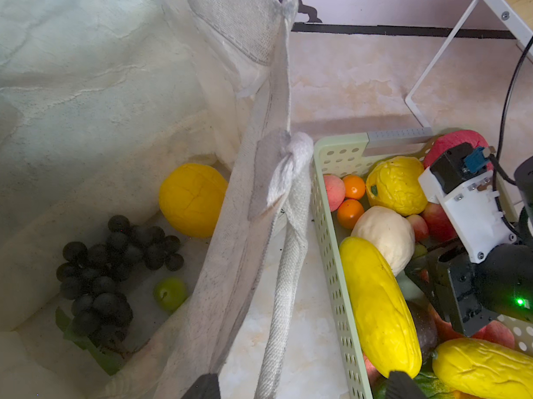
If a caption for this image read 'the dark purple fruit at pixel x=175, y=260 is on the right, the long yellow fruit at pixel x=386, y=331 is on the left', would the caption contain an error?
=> yes
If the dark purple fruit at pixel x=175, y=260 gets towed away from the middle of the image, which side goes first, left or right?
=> left
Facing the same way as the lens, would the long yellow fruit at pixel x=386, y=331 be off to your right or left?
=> right
